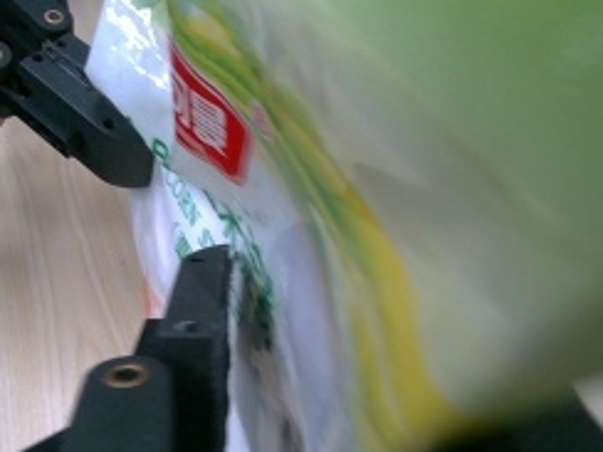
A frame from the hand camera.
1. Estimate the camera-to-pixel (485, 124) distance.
2.2in
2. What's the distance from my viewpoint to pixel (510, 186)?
2.2in
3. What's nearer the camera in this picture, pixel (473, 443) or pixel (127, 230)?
pixel (473, 443)
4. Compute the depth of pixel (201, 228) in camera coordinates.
6.0in
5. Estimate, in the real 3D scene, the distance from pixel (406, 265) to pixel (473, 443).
1.1in
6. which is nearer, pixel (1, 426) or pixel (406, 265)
pixel (406, 265)
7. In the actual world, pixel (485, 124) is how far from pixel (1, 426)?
8.8in
